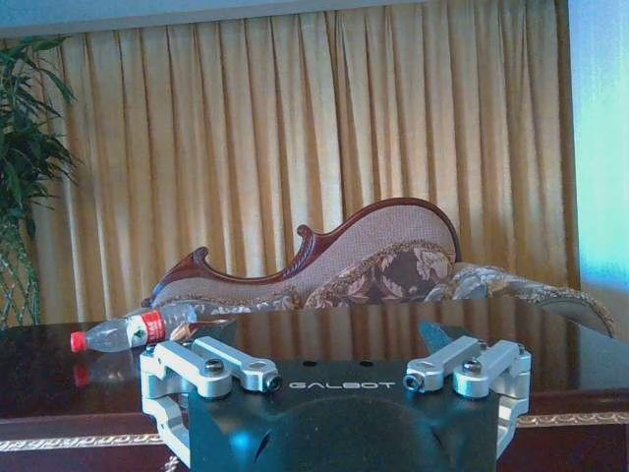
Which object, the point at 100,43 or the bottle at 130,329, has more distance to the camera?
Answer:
the point at 100,43
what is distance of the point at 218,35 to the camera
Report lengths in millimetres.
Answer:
about 2532 mm
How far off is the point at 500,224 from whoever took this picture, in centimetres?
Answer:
about 256.7 cm
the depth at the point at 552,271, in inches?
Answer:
about 100.8 in
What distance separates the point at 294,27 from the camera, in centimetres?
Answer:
about 251.8 cm
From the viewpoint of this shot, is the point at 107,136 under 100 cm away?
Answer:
no
